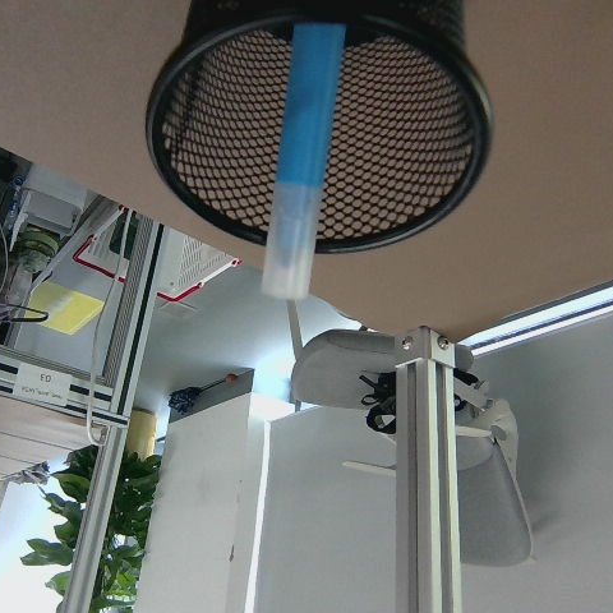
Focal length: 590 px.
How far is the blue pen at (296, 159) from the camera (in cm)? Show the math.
Physical size: about 1.3 cm
Endpoints: (278, 157), (326, 163)
Apparent size = sqrt((326 - 278)^2 + (163 - 157)^2) = 48 px
Depth = focal length * physical size / apparent size = 590 * 1.3 / 48 = 16.0 cm
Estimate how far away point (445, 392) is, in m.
0.434
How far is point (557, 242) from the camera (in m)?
0.337
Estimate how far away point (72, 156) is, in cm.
31.5
